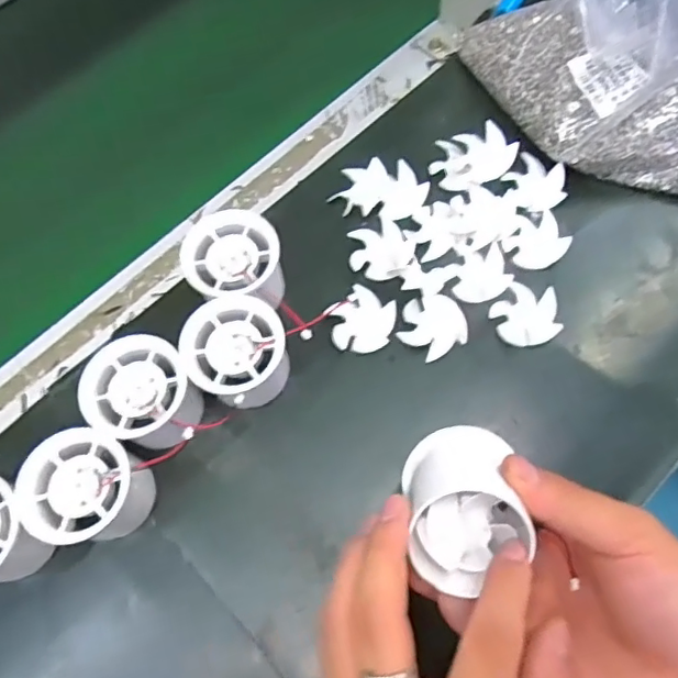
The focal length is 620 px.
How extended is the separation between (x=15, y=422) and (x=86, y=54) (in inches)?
15.86

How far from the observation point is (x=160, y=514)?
1.222 feet

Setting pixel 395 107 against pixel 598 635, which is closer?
pixel 598 635

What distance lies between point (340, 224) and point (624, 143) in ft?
0.64

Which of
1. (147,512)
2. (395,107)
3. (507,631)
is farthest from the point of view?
(395,107)

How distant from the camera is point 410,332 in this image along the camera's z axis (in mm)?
391

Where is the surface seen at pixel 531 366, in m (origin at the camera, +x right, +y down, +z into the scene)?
(0.121, 0.017, 0.386)

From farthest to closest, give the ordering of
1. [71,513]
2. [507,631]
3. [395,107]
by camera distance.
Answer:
[395,107]
[71,513]
[507,631]

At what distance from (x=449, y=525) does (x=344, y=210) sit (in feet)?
0.77

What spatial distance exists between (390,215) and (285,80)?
15.3 centimetres

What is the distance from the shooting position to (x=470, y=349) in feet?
1.28

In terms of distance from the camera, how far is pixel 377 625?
236 millimetres

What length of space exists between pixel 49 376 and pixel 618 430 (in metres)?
0.36

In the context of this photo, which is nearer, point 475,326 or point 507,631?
point 507,631

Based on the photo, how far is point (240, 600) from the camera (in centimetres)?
35.4

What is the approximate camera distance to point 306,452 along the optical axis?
0.39 metres

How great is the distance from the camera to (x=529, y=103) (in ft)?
1.37

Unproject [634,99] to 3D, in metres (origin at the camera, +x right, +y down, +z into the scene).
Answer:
(0.193, -0.157, 0.395)

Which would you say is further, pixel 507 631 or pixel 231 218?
pixel 231 218

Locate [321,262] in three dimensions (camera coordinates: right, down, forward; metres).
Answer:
(-0.012, -0.051, 0.413)

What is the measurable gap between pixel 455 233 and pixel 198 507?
0.776 ft

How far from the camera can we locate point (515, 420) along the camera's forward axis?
37.8cm

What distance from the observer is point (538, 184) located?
41.9 cm
